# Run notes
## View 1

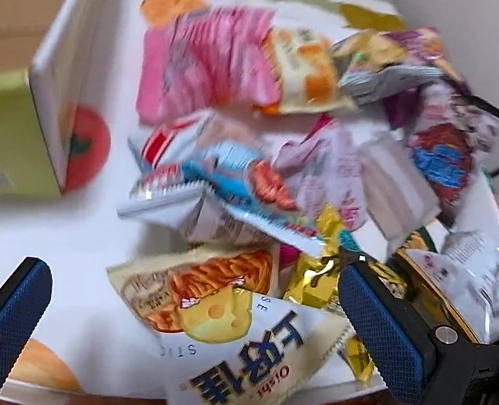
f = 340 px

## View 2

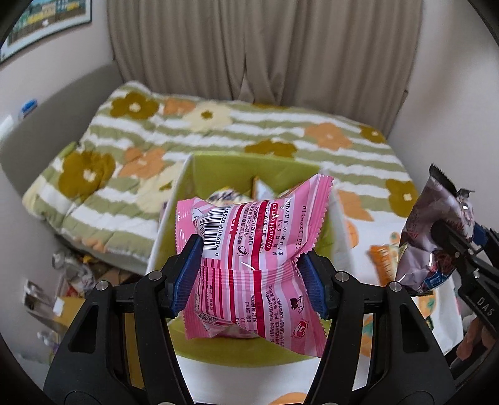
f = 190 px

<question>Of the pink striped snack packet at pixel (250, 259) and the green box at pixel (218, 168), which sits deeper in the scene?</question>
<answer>The more distant is the green box.</answer>
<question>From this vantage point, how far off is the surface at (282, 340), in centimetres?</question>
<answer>Roughly 8.2 centimeters from the viewpoint.</answer>
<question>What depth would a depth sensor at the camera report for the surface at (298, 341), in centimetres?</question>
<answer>It's 8.0 centimeters away.</answer>
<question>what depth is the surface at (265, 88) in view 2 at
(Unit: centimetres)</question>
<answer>I'd say 111.1 centimeters.</answer>
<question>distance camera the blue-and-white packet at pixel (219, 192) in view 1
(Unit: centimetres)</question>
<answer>Looks like 17.6 centimeters.</answer>
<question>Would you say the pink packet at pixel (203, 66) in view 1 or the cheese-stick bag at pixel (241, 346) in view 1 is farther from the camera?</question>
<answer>The pink packet is deeper.</answer>
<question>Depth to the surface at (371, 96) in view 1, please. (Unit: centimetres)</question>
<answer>The depth is 30.6 centimeters.</answer>
